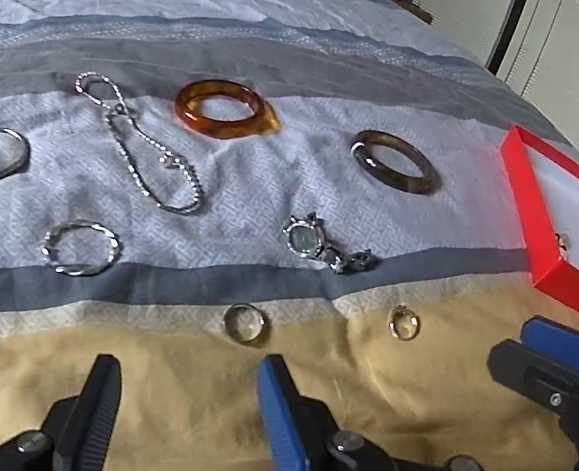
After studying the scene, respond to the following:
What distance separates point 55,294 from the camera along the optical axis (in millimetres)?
167

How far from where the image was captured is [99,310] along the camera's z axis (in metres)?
0.17

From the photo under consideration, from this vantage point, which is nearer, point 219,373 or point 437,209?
point 219,373

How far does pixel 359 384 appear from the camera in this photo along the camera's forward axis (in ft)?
0.62

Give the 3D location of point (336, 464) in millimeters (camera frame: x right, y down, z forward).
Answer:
(13, 49, 78)

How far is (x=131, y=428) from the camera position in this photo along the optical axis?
137 millimetres

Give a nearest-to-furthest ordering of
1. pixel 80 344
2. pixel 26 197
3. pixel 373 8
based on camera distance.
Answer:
pixel 80 344 < pixel 26 197 < pixel 373 8

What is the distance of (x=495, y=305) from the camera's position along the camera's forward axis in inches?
10.11

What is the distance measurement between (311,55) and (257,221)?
0.986 feet

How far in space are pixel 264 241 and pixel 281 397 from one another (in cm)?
14.2

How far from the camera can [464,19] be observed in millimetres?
1464

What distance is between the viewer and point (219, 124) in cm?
29.8

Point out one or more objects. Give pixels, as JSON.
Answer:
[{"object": "silver chain", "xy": [143, 143]}, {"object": "amber bangle", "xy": [227, 109]}, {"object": "dark brown bangle", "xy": [394, 161]}, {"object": "twisted silver ring-bracelet", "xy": [80, 247]}]

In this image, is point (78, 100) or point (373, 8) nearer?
point (78, 100)

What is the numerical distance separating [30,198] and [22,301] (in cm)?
7.3

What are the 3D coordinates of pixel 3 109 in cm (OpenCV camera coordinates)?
(-21.7, -10.5, 25.0)

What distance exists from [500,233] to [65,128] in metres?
0.36

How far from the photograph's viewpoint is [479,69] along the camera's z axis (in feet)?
2.32
